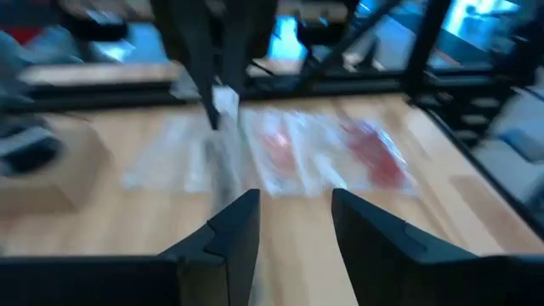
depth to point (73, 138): 35.1 centimetres
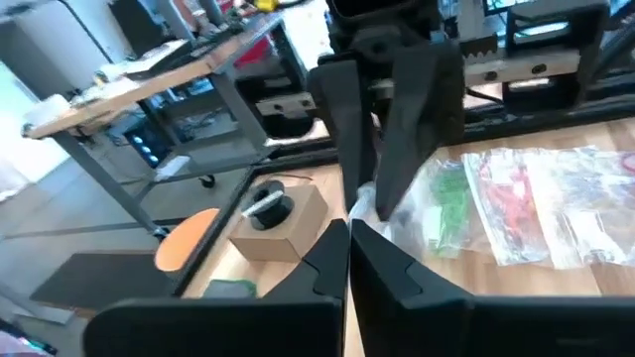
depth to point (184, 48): 126.9 centimetres
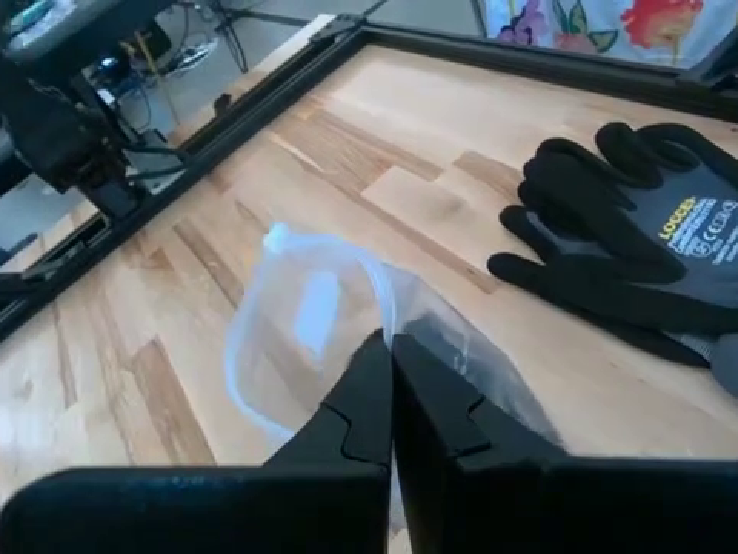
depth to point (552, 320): 30.4 centimetres
